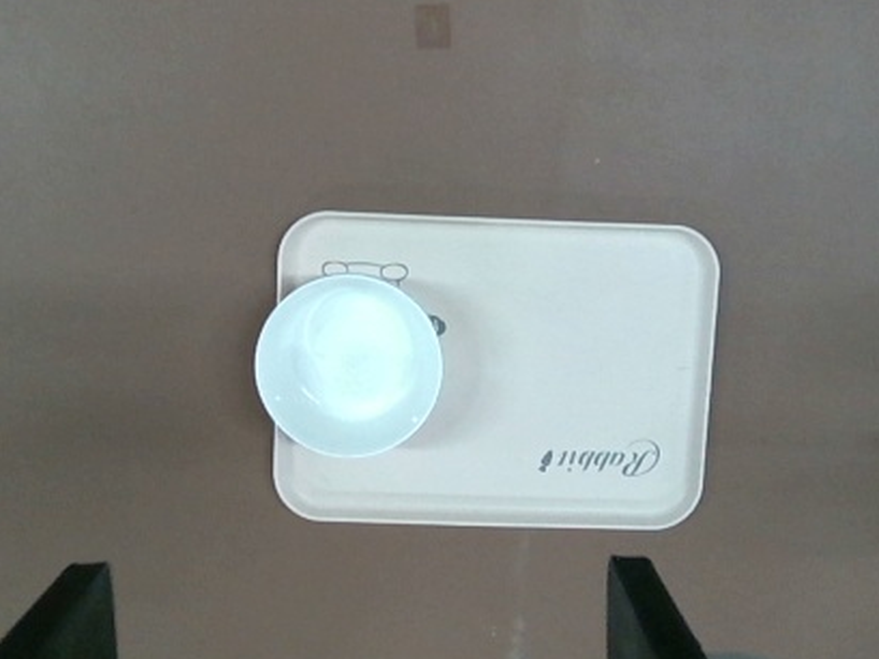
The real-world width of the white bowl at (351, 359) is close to 11.9cm.
